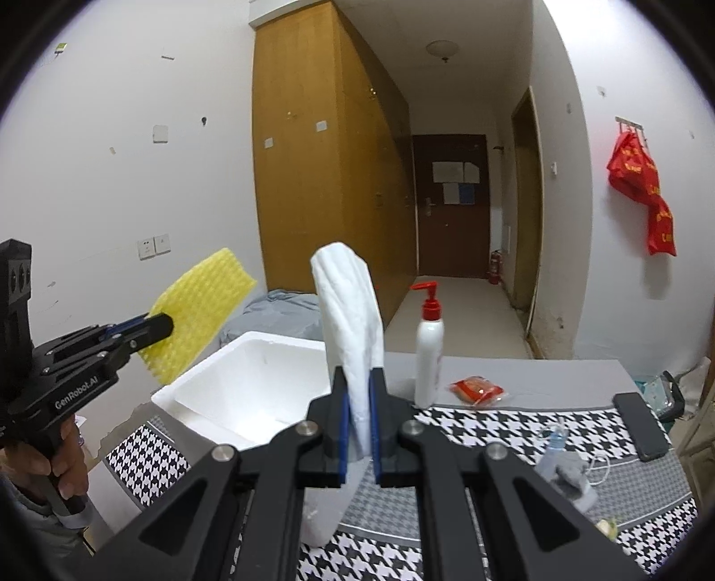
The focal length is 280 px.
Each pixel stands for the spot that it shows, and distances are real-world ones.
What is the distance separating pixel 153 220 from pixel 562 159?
2.16 metres

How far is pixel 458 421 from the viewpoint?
37.6 cm

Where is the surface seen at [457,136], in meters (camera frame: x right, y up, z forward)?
(1.366, 2.305, 3.060)

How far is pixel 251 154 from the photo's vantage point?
1435 mm

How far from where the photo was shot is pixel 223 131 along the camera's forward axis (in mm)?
1181

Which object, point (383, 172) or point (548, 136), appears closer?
point (548, 136)

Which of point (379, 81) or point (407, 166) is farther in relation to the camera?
point (407, 166)

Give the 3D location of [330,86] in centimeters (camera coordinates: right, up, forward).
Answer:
(-15.2, 120.3, 115.4)

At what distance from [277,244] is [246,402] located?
143.0 centimetres

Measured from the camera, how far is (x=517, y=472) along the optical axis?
0.05 meters

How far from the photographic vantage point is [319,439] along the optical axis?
0.07m

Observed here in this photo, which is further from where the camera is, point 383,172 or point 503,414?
point 383,172

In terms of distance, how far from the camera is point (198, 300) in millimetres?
177

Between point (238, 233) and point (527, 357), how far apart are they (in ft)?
7.02

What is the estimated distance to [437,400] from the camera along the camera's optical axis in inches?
16.92

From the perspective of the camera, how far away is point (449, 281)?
362.9 cm

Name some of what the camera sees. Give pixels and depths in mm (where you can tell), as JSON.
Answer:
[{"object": "red packet", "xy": [478, 389], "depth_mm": 404}, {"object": "black phone", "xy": [639, 427]}, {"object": "folded white soft sheet", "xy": [351, 322], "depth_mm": 111}, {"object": "yellow net", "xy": [201, 313]}, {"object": "cable", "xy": [608, 468]}, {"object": "open box", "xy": [241, 385], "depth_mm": 320}]

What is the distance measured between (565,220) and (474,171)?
239.3 cm
